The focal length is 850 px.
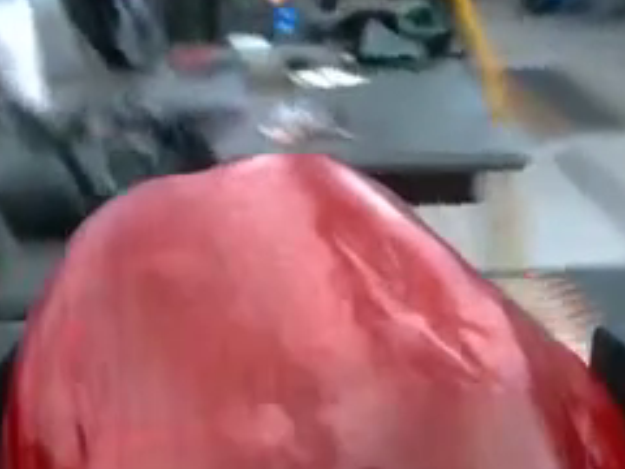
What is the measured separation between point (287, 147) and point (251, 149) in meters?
0.039

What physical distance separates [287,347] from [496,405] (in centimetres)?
1.9

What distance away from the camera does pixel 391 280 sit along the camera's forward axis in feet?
0.277

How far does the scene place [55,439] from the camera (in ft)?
0.255

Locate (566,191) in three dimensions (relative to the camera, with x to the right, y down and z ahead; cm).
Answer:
(95.4, -16.6, 328.4)

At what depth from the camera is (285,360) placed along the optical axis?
77 mm

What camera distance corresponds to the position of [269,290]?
81mm

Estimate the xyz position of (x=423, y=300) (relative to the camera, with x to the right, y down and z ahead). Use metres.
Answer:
(0.011, 0.006, 0.084)

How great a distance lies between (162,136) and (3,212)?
0.261 meters

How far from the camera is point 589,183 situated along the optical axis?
10.924 feet

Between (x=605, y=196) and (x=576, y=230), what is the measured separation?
1.103 ft

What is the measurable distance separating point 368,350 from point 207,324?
0.015 metres

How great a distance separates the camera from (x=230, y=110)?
102.2cm

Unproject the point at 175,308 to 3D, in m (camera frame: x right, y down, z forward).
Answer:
(-0.013, 0.007, 0.081)

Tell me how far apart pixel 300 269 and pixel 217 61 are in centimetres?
123.4

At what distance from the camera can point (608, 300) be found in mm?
2520

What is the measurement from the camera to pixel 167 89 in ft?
3.711

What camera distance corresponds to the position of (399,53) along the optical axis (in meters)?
1.223
